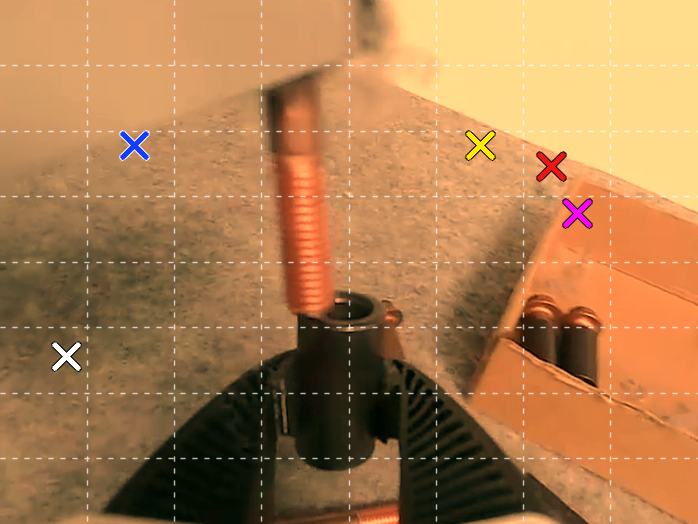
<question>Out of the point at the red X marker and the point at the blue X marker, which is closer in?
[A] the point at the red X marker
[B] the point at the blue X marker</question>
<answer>[B] the point at the blue X marker</answer>
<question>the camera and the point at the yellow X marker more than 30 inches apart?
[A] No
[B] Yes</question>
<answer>[A] No</answer>
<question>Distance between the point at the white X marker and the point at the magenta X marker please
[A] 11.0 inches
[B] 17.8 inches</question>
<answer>[A] 11.0 inches</answer>
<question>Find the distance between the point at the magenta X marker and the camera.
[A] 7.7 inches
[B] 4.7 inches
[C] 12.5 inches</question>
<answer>[C] 12.5 inches</answer>
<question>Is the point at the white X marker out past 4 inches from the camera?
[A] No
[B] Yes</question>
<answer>[B] Yes</answer>
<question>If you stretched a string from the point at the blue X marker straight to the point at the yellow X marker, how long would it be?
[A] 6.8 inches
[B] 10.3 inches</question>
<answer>[B] 10.3 inches</answer>
